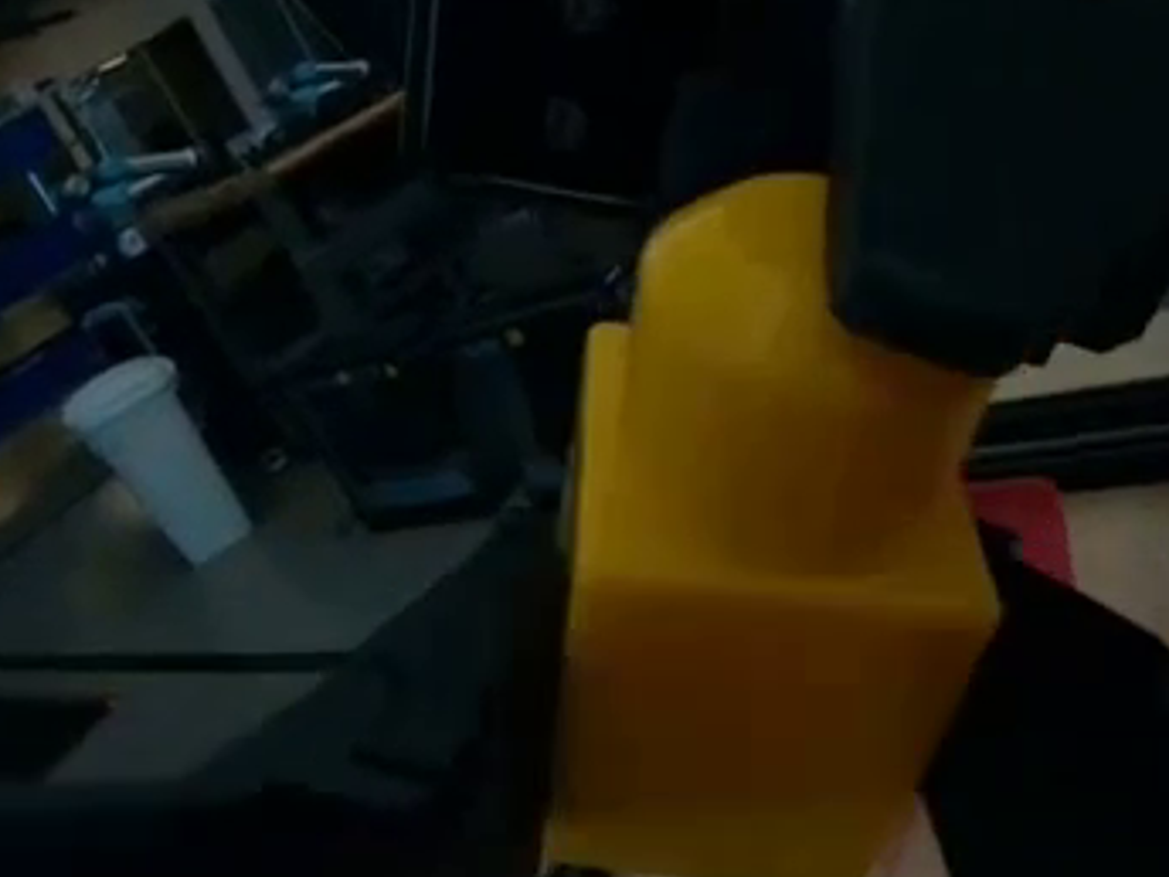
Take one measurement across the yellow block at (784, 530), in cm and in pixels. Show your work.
True span ~ 3.0 cm
Edges: (577, 516), (977, 544)
Span in pixels = sqrt((977 - 577)**2 + (544 - 516)**2) = 401 px
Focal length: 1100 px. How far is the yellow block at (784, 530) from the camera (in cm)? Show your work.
Depth = focal length * true span / span in pixels = 1100 * 3.0 / 401 = 8.2 cm
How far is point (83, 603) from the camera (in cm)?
360.8
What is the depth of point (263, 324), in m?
3.65
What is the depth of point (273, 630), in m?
2.91
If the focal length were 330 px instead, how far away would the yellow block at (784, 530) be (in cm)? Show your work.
Depth = focal length * true span / span in pixels = 330 * 3.0 / 401 = 2.5 cm
